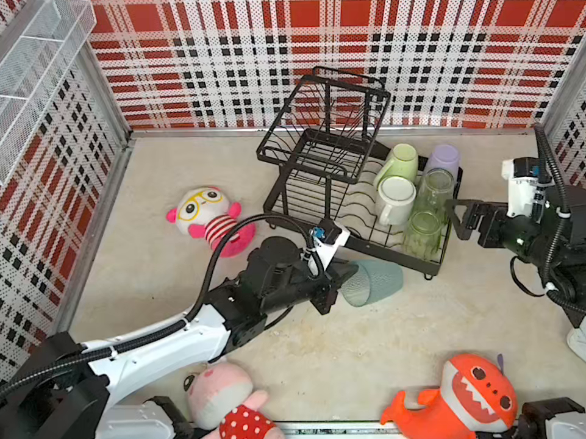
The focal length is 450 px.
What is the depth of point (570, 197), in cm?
55.1
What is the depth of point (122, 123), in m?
1.235
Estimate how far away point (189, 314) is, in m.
0.559
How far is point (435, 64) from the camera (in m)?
1.133
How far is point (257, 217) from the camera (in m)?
0.706
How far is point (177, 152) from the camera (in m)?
1.199
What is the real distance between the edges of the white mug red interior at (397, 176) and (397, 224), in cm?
10.6
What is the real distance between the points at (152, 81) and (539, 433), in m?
1.096
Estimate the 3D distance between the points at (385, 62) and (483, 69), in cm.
25.3
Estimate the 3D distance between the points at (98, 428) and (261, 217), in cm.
34.8
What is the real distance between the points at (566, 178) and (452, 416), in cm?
74.5
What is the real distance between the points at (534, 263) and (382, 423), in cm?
38.8
